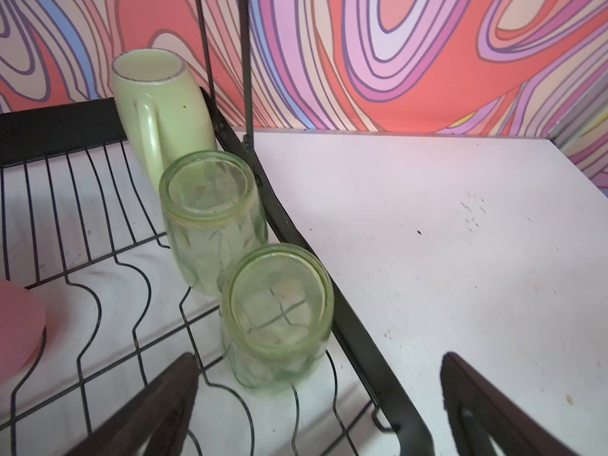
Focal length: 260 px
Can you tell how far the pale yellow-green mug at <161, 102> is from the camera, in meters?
Approximately 0.220m
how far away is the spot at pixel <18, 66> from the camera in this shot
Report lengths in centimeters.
Approximately 33.4cm
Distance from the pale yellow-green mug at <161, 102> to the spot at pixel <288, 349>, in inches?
Approximately 8.3in
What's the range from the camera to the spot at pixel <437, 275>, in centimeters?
Approximately 29.4cm
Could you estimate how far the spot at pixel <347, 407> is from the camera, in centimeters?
Approximately 20.0cm
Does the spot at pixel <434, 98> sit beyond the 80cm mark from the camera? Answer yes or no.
No
